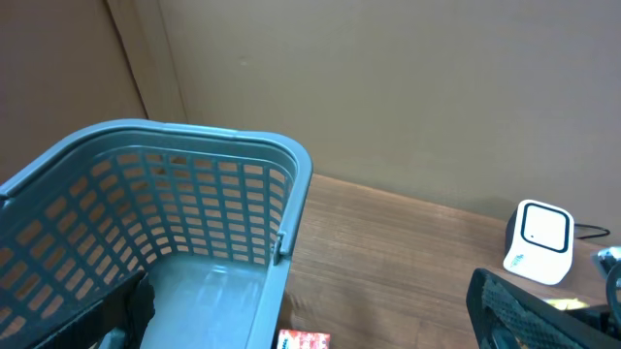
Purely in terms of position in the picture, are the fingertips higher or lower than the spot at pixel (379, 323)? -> higher
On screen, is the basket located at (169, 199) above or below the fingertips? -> above
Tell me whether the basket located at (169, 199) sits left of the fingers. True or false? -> true
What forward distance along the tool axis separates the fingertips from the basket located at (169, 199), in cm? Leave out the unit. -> 33.2
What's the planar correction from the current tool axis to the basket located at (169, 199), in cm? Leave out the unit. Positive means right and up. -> -21.1, -16.5
